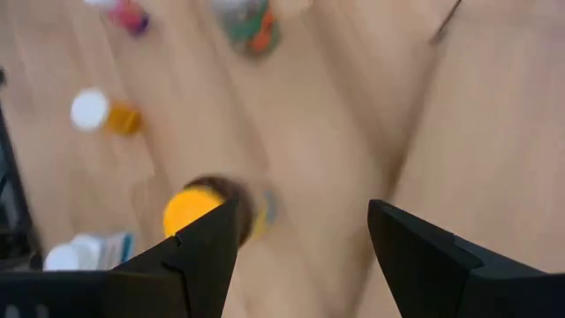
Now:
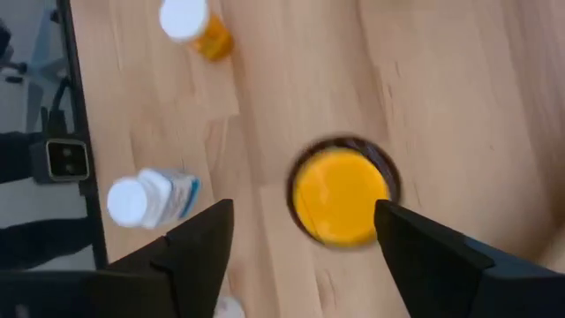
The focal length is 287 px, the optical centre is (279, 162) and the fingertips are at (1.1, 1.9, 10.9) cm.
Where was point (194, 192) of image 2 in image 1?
[128, 245]
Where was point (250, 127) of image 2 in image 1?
[165, 182]
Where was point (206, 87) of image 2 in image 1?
[125, 157]
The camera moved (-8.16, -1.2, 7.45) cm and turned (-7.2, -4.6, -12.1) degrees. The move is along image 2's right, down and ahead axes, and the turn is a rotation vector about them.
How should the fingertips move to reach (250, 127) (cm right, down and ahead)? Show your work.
Match in image 1: (165, 182)
Lens distortion: small
Without the rotation = (165, 182) rotated by (7.2, 4.6, 12.1) degrees = (193, 125)
Parallax in x = 193 − 250 = -57 px
Pixels from centre = 193 − 279 = -86 px
Depth = (focal length × move right − pixels from centre × move ahead) ÷ parallax = (287 × (-8.16) − (-86) × 7.45) ÷ (-57) = (-2341.92 − (-640.7)) ÷ (-57) = -1701.22 ÷ (-57) = 29.8 cm
Right of the camera = (x − centre x) × depth ÷ focal length = (250 − 279) × 29.8 ÷ 287 = -3.0 cm
Down from the camera = (y − centre y) × depth ÷ focal length = (127 − 162) × 29.8 ÷ 287 = -3.6 cm
Offset = (right, down, depth) − fingertips = (-3.0, -3.6, 29.8) − (1.1, 1.9, 10.9) = (-4.1, -5.5, 18.9) cm
Would closing now pinch that exact spot? no
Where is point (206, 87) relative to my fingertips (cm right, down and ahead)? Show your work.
Match in image 1: (125, 157)
Lens distortion: small
Without the rotation = (125, 157) rotated by (7.2, 4.6, 12.1) degrees = (159, 93)
Parallax in x = 159 − 206 = -47 px
Pixels from centre = 159 − 279 = -120 px
Depth = (focal length × move right − pixels from centre × move ahead) ÷ parallax = (287 × (-8.16) − (-120) × 7.45) ÷ (-47) = (-2341.92 − (-894)) ÷ (-47) = -1447.92 ÷ (-47) = 30.8 cm
Right of the camera = (x − centre x) × depth ÷ focal length = (206 − 279) × 30.8 ÷ 287 = -7.8 cm
Down from the camera = (y − centre y) × depth ÷ focal length = (87 − 162) × 30.8 ÷ 287 = -8.0 cm
Offset = (right, down, depth) − fingertips = (-7.8, -8.0, 30.8) − (1.1, 1.9, 10.9) = (-8.9, -9.9, 19.9) cm
Would closing now pinch that exact spot? no
